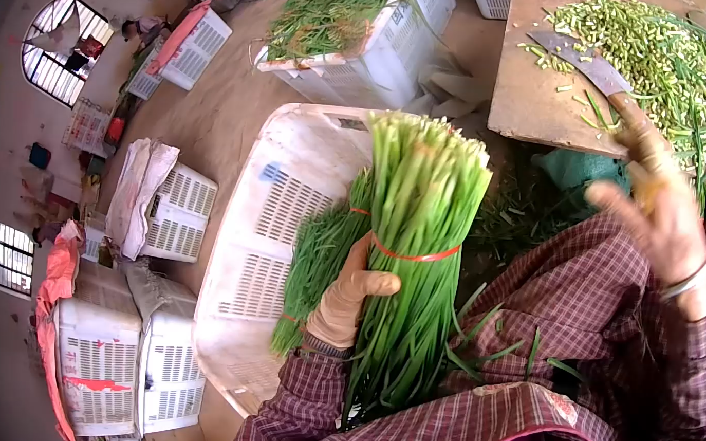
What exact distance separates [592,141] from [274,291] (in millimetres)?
836

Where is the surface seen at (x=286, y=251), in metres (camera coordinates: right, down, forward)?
(-0.192, 0.086, 0.887)

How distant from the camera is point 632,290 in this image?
25.0 centimetres

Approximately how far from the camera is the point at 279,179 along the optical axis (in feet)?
2.688

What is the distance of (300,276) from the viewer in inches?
35.00

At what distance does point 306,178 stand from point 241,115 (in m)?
0.926

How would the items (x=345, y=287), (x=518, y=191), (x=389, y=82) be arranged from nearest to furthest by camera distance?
(x=345, y=287) → (x=518, y=191) → (x=389, y=82)

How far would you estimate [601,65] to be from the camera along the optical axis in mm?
318

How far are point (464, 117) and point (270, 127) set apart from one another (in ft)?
1.695

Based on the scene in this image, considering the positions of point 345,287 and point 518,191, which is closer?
point 345,287

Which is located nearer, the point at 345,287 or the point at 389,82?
the point at 345,287

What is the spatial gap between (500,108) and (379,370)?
1.266ft

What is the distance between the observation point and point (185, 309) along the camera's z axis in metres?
1.068

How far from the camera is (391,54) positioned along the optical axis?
779 mm

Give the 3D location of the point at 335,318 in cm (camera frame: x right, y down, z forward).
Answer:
(-2.1, 10.6, 33.2)

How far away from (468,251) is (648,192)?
23.64 inches

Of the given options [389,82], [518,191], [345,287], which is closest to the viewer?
[345,287]

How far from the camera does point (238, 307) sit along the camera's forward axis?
0.787 meters

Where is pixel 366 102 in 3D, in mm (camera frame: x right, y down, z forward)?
(31, -354, 912)

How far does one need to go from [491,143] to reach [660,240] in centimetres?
68.8

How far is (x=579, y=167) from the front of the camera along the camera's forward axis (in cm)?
42.8

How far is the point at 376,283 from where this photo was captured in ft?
0.921
